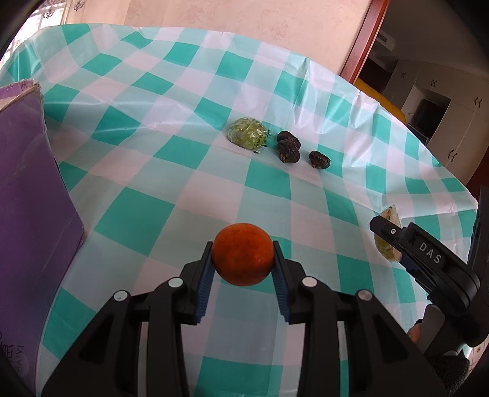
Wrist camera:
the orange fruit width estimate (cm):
3.4
